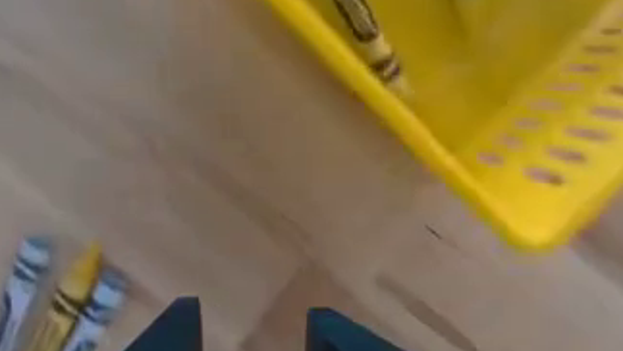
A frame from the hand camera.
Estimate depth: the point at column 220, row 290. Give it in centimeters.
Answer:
19.3
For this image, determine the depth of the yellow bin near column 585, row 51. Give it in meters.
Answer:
0.198
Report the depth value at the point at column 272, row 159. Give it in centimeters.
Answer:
19.4
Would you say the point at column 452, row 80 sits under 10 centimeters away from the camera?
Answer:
No
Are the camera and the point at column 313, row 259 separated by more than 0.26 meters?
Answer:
No
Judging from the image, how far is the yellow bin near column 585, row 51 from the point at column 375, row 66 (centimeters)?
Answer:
6.0
